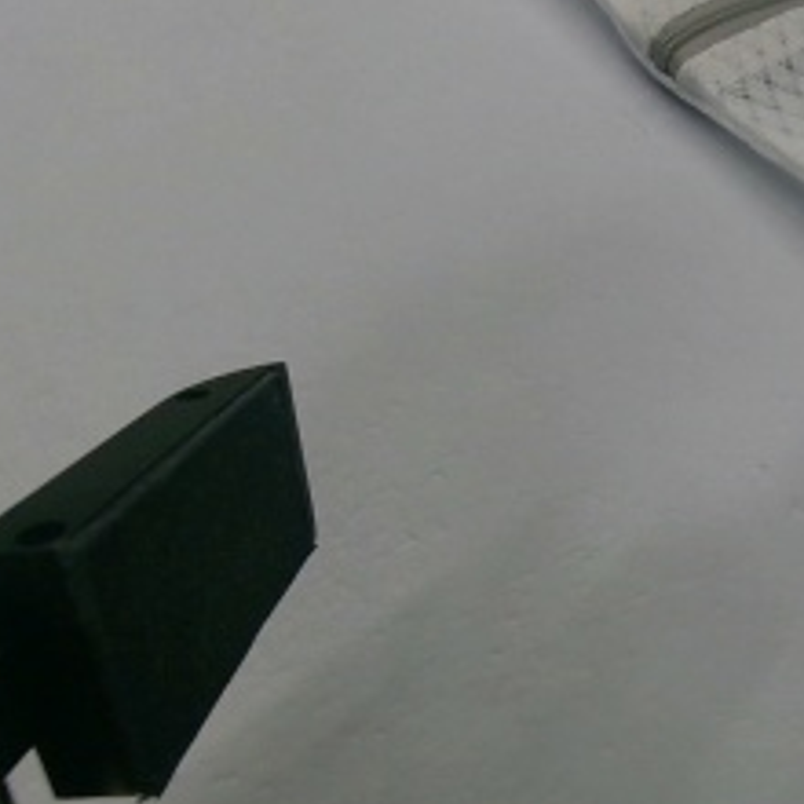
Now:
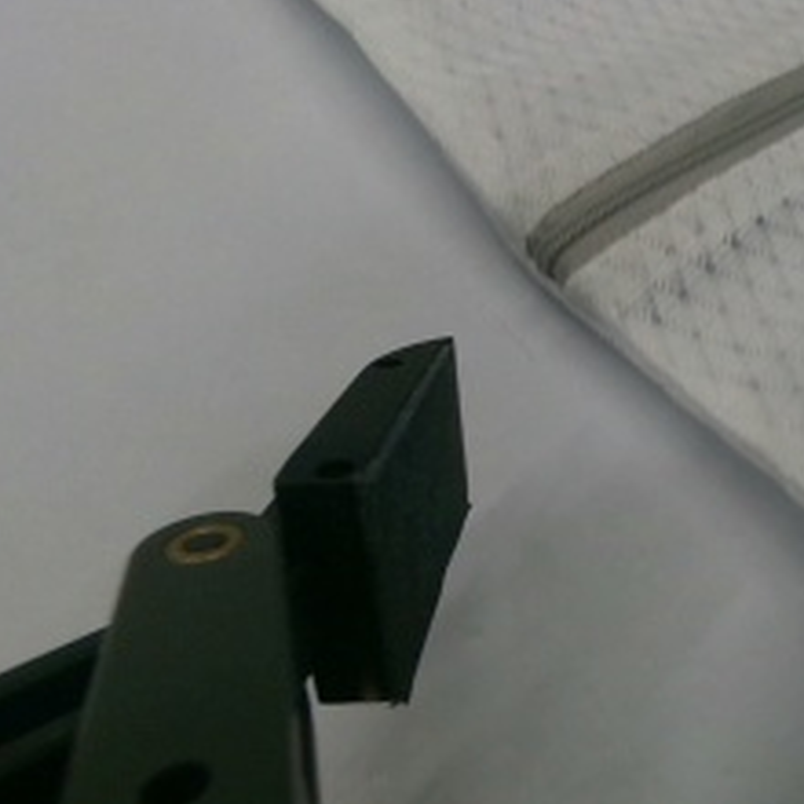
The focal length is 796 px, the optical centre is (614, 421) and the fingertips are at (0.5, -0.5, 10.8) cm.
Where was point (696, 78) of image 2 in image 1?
out of view
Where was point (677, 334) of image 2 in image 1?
[765, 107]
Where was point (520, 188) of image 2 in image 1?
[647, 6]
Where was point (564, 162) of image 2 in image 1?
out of view
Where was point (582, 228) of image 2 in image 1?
[692, 32]
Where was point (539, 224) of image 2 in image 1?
[660, 30]
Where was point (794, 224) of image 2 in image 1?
out of view
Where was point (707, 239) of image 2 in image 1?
[788, 47]
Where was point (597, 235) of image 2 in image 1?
[704, 38]
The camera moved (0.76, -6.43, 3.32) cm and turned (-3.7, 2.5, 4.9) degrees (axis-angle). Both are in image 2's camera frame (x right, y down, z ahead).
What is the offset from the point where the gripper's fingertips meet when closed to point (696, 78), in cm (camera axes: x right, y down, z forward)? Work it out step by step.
Match in image 1: out of view, so can't triangulate
Estimated depth ~ 15.7 cm
Right of the camera = (x - centre x) * depth / focal length = (696 - 614) * 15.7 / 796 = 1.6 cm
Down from the camera = (y - centre y) * depth / focal length = (78 - 421) * 15.7 / 796 = -6.8 cm
Offset = (right, down, depth) - fingertips = (1.6, -6.8, 15.7) - (0.5, -0.5, 10.8) = (1.1, -6.3, 4.9) cm
Is that point where the fingertips would close? no
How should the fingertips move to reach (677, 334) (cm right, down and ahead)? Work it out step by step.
Match in image 1: (765, 107)
Lens distortion: small
Without the rotation = (765, 107) rotated by (3.7, -2.5, -4.9) degrees = (703, 38)
Shift in y = 38 - 334 = -296 px
Pixels from centre = 38 - 421 = -383 px
Depth = (focal length * move down - pixels from centre * move ahead) / shift = (796 * (-6.43) - (-383) * 3.32) / (-296) = (-5118.28 - (-1271.56)) / (-296) = -3846.72 / (-296) = 13.0 cm
Right of the camera = (x - centre x) * depth / focal length = (677 - 614) * 13.0 / 796 = 1.0 cm
Down from the camera = (y - centre y) * depth / focal length = (334 - 421) * 13.0 / 796 = -1.4 cm
Offset = (right, down, depth) - fingertips = (1.0, -1.4, 13.0) - (0.5, -0.5, 10.8) = (0.5, -0.9, 2.2) cm
Is that point where the fingertips would close? no
